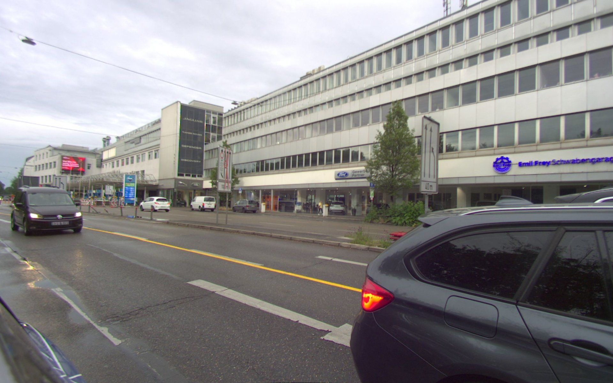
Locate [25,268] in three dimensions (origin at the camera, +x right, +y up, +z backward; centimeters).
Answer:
(-570, -156, -658)

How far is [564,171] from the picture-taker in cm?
1946

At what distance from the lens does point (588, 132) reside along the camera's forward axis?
2314 centimetres

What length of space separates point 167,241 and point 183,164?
52.3 meters

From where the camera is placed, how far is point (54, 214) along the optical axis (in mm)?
12192

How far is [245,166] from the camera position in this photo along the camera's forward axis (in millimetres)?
53273

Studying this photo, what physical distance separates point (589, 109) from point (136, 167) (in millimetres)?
79992

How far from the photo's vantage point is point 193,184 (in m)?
60.4

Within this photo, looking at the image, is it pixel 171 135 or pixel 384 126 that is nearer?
pixel 384 126

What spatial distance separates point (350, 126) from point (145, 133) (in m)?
55.7

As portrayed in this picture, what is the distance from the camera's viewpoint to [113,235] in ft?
38.6

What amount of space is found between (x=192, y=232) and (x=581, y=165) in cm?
2211

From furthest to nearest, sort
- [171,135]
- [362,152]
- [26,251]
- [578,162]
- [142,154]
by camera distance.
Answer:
[142,154] → [171,135] → [362,152] → [578,162] → [26,251]

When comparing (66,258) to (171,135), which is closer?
(66,258)

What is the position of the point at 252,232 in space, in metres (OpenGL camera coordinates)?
(-1.91, -1.59, -12.34)

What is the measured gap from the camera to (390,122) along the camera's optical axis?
999 inches

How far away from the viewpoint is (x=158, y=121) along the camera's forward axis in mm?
67054

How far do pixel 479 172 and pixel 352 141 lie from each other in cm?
1283

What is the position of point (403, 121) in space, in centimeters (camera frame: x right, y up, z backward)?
(826, 542, -2578)

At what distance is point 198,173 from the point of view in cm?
6121

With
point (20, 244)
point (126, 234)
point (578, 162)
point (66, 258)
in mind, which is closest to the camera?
point (66, 258)

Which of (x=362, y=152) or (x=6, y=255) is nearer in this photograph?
(x=6, y=255)

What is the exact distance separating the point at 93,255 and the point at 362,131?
1082 inches
